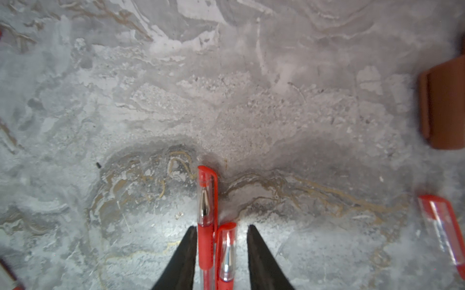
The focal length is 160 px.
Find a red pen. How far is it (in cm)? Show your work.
Location: (225, 262)
Endpoints: (216, 255), (235, 256)
Apparent size = √((235 − 216)² + (256 − 255)²) = 19 px
Actual size ≈ 1.3 cm
Depth = focal length × actual size / apparent size = 160 × 1.3 / 19 = 10.9 cm
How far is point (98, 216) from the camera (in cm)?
12.9
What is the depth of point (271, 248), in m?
0.110
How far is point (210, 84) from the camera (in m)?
0.105
